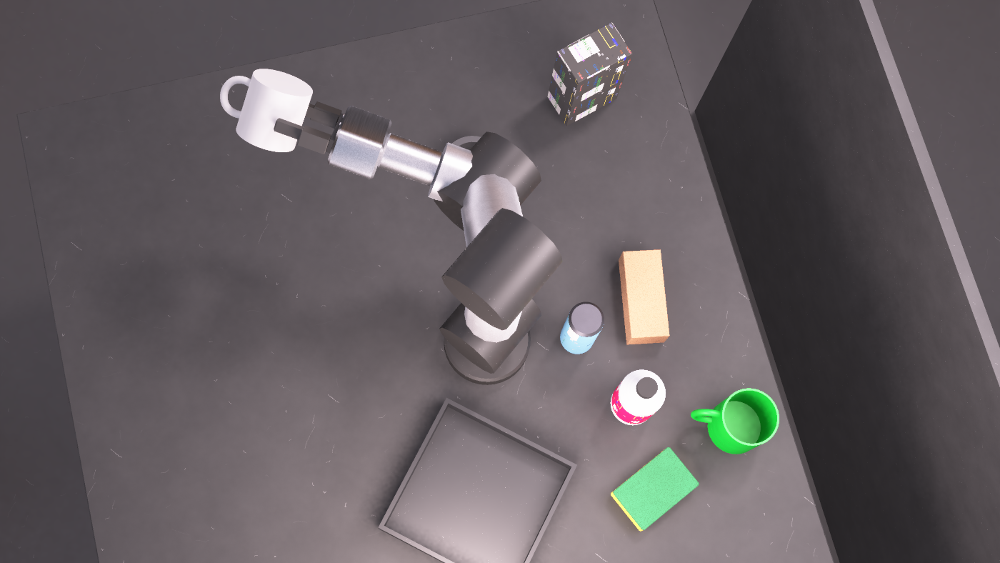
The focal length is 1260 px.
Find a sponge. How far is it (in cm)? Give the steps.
Pixel: (654, 489)
Endpoints: (625, 512), (684, 465)
Apparent span = sqrt((684 - 625)^2 + (512 - 465)^2) = 75 px
True span: about 11.5 cm
Distance = focal length * true span / apparent span = 1260 * 11.5 / 75 = 193.2 cm
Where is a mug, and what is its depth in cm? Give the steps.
Pixel: (268, 107)
Endpoints: (250, 142), (273, 70)
Apparent span = sqrt((273 - 250)^2 + (142 - 70)^2) = 76 px
True span: about 10.2 cm
Distance = focal length * true span / apparent span = 1260 * 10.2 / 76 = 169.1 cm
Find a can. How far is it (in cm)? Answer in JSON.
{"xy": [581, 327], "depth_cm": 184.1}
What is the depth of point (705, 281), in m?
2.009
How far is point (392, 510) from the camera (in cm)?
186.6
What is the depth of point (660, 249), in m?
1.966
